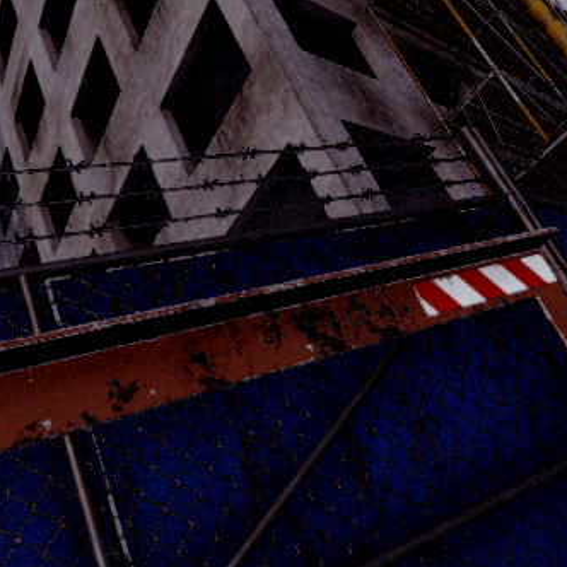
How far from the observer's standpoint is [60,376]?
1245mm

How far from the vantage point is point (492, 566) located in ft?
5.08

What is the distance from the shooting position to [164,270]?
189 centimetres

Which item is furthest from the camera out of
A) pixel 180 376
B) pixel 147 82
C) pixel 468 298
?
pixel 147 82

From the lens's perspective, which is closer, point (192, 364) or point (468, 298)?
point (192, 364)

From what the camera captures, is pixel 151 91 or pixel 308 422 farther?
pixel 151 91

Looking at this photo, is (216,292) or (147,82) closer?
(216,292)

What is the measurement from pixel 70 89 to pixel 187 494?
18372mm

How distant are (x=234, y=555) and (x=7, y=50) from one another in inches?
1096

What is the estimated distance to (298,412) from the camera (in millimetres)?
1672

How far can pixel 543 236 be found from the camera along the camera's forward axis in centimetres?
178

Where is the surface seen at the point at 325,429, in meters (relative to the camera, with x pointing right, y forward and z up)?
(0.14, 1.69, -0.47)

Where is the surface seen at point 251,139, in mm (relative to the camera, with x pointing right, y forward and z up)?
(-518, 10809, 2663)

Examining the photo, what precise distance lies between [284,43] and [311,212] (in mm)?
3704

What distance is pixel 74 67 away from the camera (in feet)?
57.5

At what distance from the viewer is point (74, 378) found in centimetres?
125

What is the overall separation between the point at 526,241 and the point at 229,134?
10156 mm

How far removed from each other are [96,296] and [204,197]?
1059cm

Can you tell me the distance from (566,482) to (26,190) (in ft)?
73.6

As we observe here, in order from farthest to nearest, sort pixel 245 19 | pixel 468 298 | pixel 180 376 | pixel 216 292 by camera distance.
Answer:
pixel 245 19, pixel 216 292, pixel 468 298, pixel 180 376

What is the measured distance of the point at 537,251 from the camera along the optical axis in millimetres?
1852

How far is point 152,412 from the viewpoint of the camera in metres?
1.61

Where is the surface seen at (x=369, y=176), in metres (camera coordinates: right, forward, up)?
(1.49, 9.26, 1.75)
